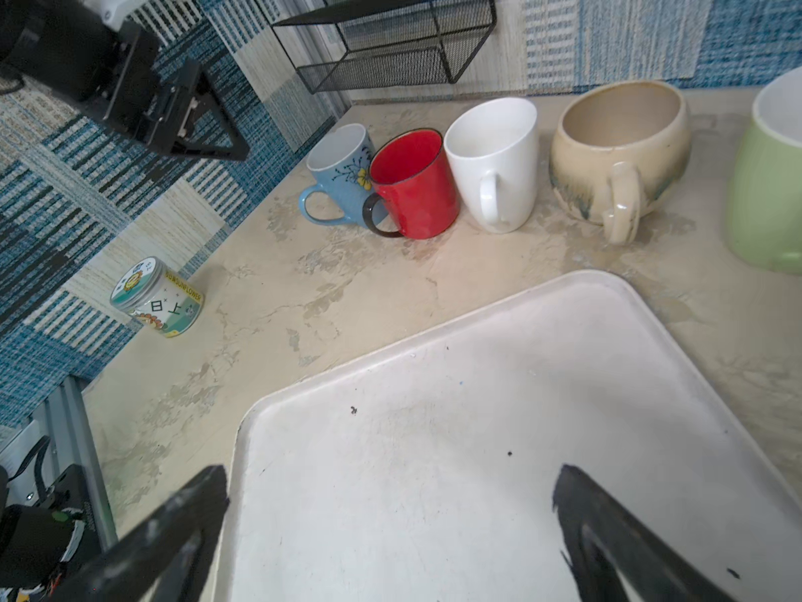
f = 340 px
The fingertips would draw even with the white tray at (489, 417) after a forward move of 0.13 m.
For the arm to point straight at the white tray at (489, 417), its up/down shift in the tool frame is 0.11 m down.
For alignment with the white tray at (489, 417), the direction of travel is right.
